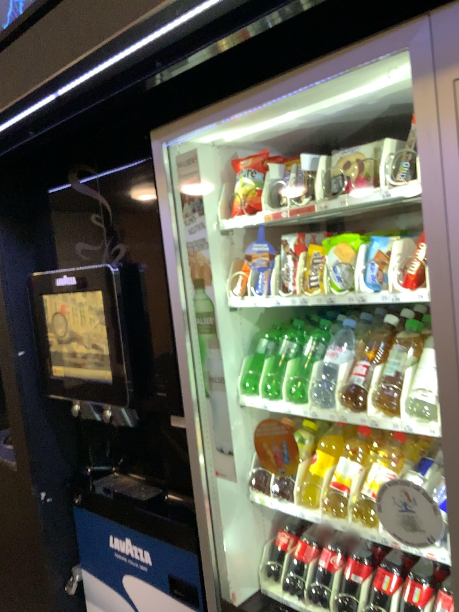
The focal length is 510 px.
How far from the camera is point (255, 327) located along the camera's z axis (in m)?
1.48

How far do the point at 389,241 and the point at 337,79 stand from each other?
0.35 meters

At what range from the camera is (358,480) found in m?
1.22

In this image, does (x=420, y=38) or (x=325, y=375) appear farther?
(x=325, y=375)

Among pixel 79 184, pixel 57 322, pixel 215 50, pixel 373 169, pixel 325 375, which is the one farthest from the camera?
pixel 57 322

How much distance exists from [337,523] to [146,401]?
0.61m

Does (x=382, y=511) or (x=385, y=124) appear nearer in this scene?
(x=382, y=511)

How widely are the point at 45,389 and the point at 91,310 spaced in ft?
1.29

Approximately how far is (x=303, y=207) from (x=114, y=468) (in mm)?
1194

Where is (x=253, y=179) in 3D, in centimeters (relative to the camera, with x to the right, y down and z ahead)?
(7, -31, 135)

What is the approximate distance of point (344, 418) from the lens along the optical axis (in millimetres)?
1189

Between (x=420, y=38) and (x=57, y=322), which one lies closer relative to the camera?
(x=420, y=38)

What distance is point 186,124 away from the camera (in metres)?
1.18

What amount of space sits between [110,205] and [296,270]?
60 centimetres

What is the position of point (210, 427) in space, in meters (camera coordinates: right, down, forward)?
(-0.05, 0.32, 1.29)

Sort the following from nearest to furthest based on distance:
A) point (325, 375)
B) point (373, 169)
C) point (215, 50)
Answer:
1. point (215, 50)
2. point (373, 169)
3. point (325, 375)

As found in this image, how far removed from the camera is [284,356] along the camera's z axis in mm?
1370

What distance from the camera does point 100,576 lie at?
176 cm

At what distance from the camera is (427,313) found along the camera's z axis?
3.53 feet

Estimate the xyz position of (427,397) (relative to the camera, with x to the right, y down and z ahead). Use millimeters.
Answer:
(405, 198, 1045)

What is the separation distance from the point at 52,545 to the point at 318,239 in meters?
1.43

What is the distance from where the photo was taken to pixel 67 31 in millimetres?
960

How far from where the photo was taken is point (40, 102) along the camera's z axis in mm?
1109
